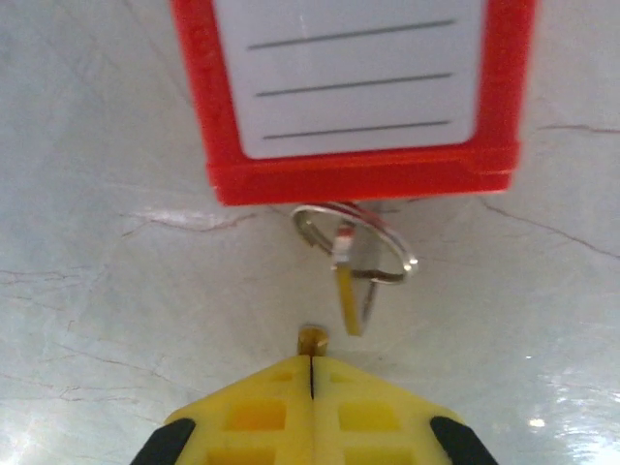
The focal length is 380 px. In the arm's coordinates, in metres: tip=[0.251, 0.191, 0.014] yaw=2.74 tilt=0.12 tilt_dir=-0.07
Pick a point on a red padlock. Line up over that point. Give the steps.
Red padlock: pixel (354, 87)
Spot straight below the gripper: (313, 364)
Offset right in the picture: about 0.007 m
Offset up in the picture: about 0.069 m
Picture right, in the arm's axes = (cos(yaw), sin(yaw)) = (cos(2.74), sin(2.74)) = (-0.920, 0.391)
Picture up, in the arm's axes = (-sin(yaw), cos(yaw)) = (-0.391, -0.920)
Move = offset right * picture right + offset up * picture up = 0.007 * (-0.920, 0.391) + 0.069 * (-0.391, -0.920) = (-0.033, -0.061) m
Goal = tip + move = (0.251, 0.191) + (-0.033, -0.061) = (0.218, 0.130) m
Length of the move = sqrt((-0.033)^2 + (-0.061)^2) = 0.069 m
Lined up before moving (within 0.02 m)? 0.069 >= 0.02, so no
